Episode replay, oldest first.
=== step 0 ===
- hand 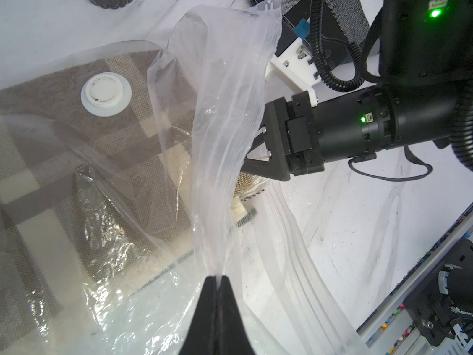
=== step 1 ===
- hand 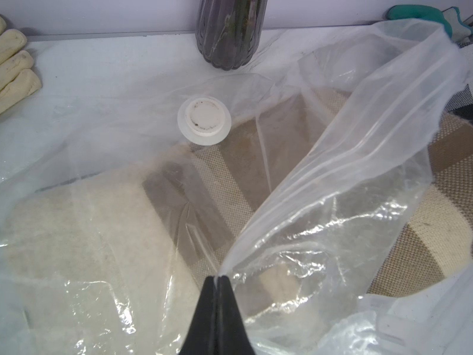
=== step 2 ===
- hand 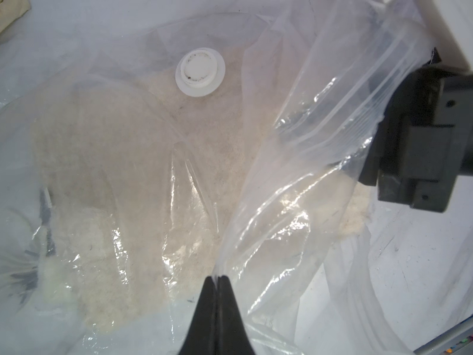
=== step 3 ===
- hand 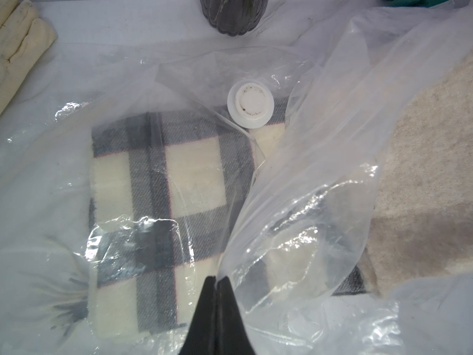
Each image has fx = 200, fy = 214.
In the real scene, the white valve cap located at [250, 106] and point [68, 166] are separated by 242 millimetres, point to point.
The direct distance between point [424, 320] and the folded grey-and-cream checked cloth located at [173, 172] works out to 435 millimetres.
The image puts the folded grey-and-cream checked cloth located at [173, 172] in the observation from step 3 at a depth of 246 millimetres.
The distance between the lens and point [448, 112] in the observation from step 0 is 165 millimetres.
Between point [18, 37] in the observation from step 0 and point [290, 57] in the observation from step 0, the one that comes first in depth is point [290, 57] in the observation from step 0.
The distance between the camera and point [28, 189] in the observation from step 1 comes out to 238 millimetres.
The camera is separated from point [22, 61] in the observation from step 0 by 274 millimetres.
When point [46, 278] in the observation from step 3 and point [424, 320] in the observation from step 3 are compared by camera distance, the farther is point [424, 320] in the observation from step 3.
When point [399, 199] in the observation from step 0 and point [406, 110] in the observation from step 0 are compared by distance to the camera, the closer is point [406, 110] in the observation from step 0.
